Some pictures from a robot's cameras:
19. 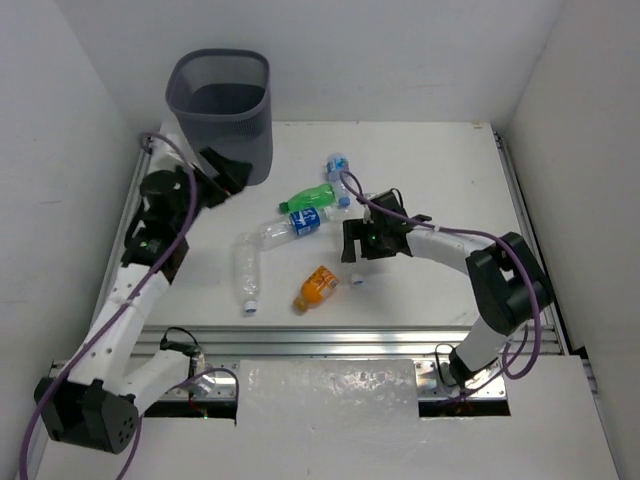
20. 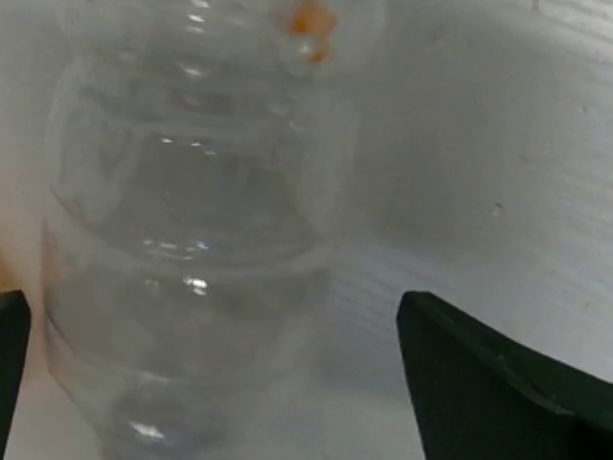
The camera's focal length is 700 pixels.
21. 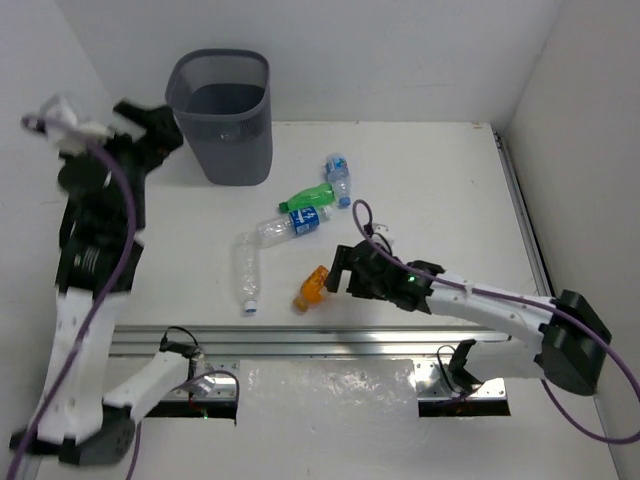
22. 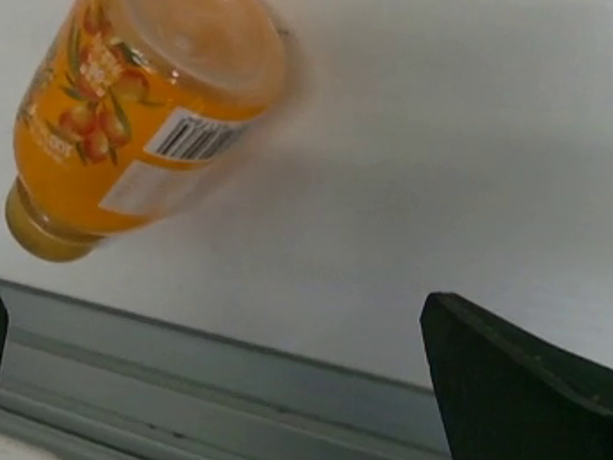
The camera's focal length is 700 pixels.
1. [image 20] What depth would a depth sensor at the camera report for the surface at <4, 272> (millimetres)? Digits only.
201
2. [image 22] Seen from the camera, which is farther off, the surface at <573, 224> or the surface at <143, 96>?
surface at <573, 224>
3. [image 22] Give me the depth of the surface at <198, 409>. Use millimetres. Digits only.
286
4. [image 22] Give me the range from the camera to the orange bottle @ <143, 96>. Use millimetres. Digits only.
178
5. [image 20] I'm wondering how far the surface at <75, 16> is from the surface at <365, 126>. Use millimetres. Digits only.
77
